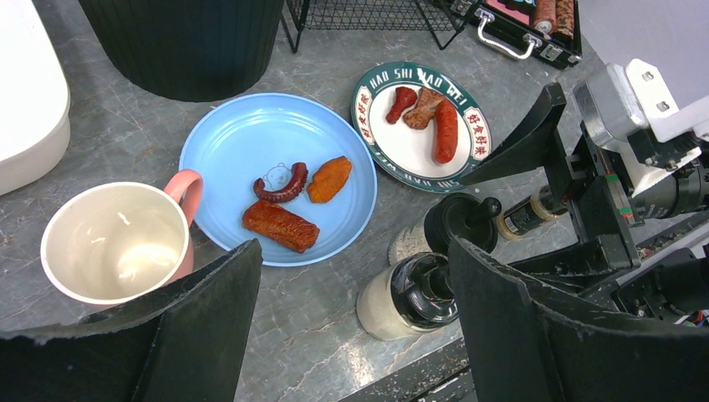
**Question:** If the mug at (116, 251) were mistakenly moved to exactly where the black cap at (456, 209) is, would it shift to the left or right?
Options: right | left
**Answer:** right

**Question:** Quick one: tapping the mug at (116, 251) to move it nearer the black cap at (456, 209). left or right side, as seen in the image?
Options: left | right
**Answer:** left

